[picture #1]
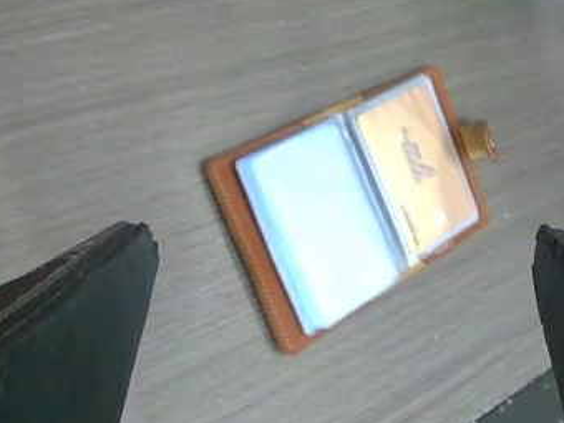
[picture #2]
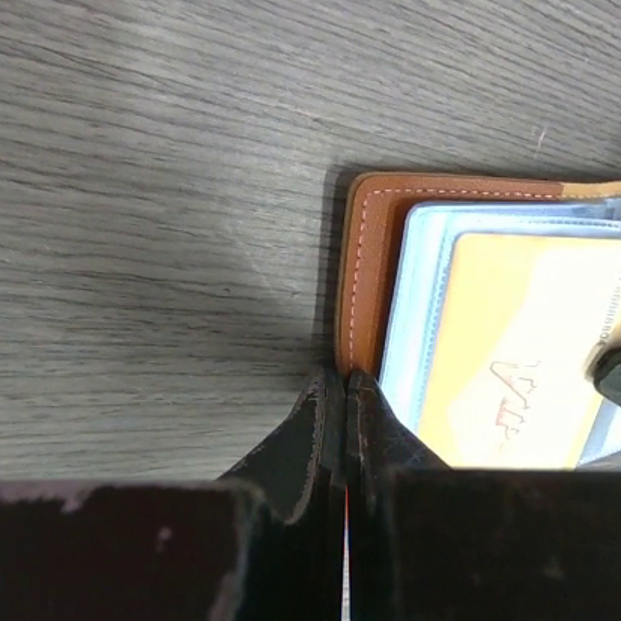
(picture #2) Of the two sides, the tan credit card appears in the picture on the right.
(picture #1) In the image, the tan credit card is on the right.
